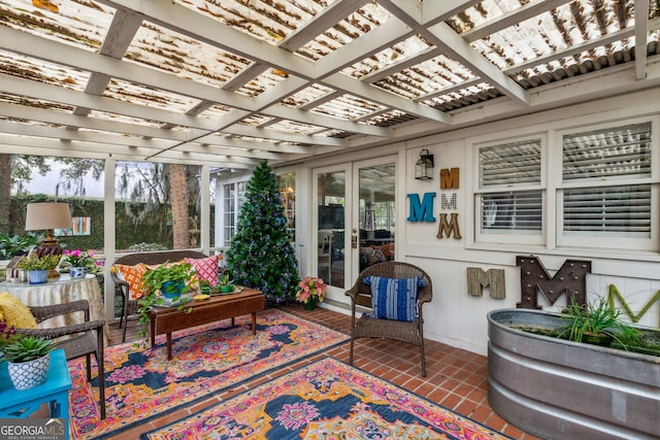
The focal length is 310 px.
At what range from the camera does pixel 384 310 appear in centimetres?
332

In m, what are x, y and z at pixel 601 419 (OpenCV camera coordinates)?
(1.62, 1.19, 1.88)

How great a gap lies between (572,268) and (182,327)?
3682 mm

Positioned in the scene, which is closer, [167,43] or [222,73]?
[167,43]

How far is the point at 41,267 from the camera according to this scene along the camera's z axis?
125 inches

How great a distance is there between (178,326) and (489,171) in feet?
11.8

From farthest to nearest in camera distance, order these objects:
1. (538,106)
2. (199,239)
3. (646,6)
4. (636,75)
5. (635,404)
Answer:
1. (199,239)
2. (538,106)
3. (636,75)
4. (635,404)
5. (646,6)

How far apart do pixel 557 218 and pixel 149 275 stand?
4.02 meters

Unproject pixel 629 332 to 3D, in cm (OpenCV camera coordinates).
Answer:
(195, 73, 204)

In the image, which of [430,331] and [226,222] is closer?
[430,331]

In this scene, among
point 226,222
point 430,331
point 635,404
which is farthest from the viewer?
point 226,222

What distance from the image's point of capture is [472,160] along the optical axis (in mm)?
3439

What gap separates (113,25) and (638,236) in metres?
3.87

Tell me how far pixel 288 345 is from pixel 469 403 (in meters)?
1.89

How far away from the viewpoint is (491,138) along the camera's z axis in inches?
129

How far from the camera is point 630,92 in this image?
2.51 m

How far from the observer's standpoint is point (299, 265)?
5.67 metres

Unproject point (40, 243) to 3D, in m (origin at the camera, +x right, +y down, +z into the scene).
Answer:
(-3.66, 0.30, 3.98)

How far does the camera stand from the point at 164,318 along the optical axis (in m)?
3.03

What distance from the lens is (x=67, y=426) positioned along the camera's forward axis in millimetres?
1611

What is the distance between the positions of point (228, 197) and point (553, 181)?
18.0 ft

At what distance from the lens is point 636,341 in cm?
201

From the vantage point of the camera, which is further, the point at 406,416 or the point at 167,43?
the point at 406,416
